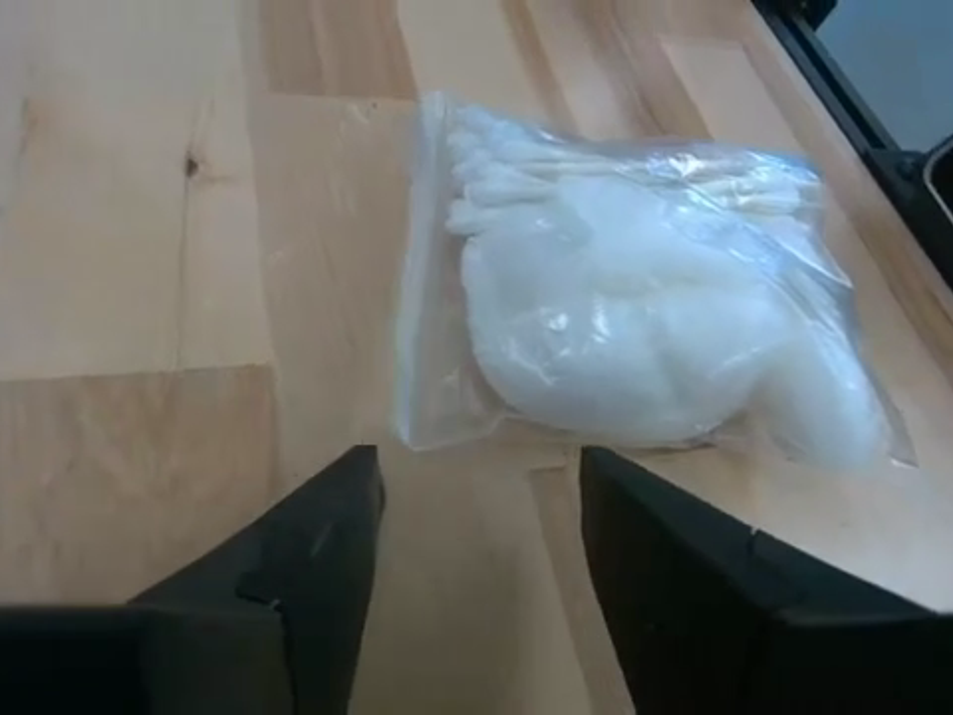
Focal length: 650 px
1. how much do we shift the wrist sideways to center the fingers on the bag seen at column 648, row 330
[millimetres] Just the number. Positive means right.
+26
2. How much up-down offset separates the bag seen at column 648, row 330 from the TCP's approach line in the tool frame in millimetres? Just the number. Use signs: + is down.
-24
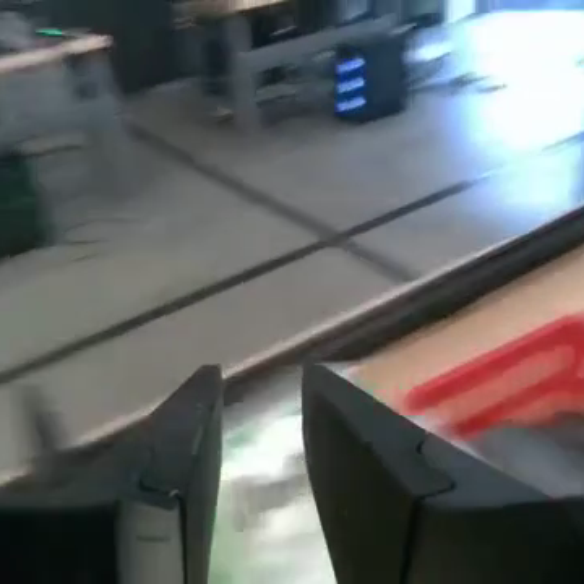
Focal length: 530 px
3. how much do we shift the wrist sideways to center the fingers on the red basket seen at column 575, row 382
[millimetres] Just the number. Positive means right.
+162
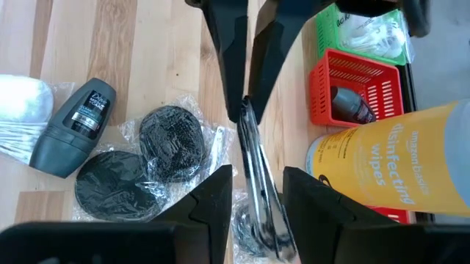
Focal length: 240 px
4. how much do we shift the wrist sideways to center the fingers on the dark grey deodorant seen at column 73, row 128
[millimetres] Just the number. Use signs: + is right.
-167
